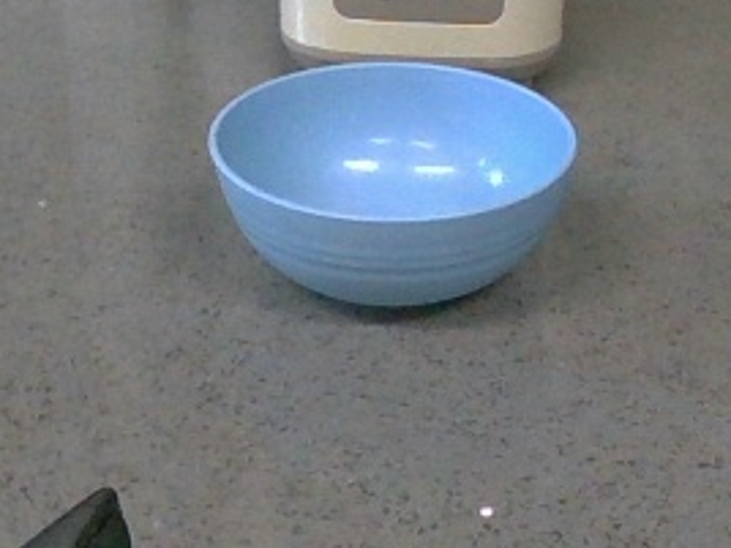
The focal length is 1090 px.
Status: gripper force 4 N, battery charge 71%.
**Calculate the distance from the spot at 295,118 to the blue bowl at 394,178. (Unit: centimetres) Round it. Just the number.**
5

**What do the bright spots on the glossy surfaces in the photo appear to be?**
Reflections of lights

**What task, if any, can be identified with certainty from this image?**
None can be identified with certainty

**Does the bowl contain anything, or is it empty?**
It is empty

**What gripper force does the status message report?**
4 N

